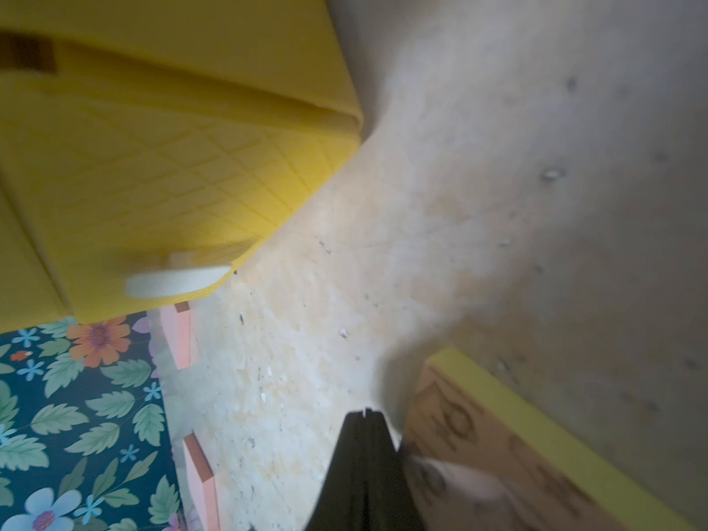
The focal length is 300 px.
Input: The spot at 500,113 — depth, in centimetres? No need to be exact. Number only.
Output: 6
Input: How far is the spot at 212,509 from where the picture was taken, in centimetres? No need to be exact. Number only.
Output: 33
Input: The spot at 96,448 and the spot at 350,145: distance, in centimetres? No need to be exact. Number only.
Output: 76
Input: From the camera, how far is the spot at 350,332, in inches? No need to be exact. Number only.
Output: 4
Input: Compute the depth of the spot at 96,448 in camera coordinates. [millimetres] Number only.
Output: 563
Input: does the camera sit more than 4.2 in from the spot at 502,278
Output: No.
